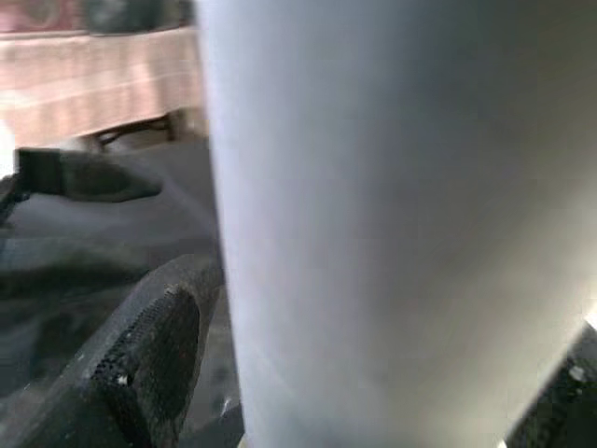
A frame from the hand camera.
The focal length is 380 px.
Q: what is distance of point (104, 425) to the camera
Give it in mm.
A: Approximately 58 mm
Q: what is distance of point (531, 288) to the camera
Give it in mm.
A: Approximately 51 mm
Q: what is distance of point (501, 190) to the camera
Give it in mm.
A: Approximately 44 mm
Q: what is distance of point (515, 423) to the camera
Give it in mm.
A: Approximately 66 mm
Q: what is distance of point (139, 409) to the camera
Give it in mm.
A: Approximately 63 mm
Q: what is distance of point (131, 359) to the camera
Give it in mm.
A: Approximately 62 mm
